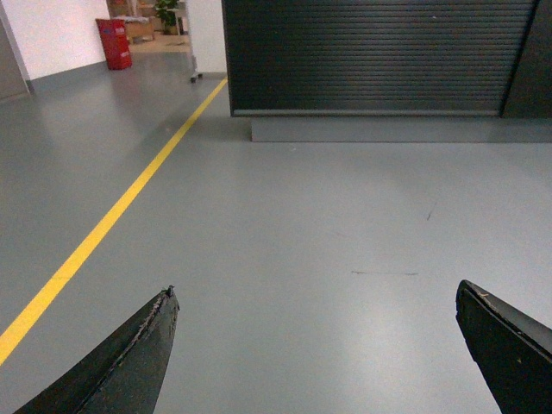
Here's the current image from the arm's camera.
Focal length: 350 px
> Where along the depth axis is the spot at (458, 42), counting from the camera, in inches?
60.1
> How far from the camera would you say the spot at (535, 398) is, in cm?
7.2
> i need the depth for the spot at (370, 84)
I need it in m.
1.614
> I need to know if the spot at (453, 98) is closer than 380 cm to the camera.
Yes
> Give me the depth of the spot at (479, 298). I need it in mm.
88
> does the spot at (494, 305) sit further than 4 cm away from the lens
Yes
